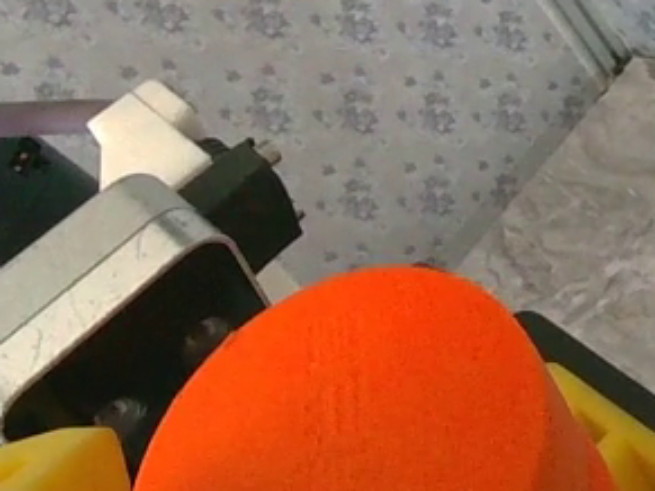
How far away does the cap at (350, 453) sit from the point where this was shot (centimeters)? 9.5 cm
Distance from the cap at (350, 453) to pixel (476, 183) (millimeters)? 836 mm
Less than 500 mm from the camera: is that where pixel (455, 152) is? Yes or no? No
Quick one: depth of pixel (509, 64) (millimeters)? 883 mm
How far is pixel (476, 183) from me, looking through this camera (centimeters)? 91.2 cm
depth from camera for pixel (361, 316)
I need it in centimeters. 10.8 cm
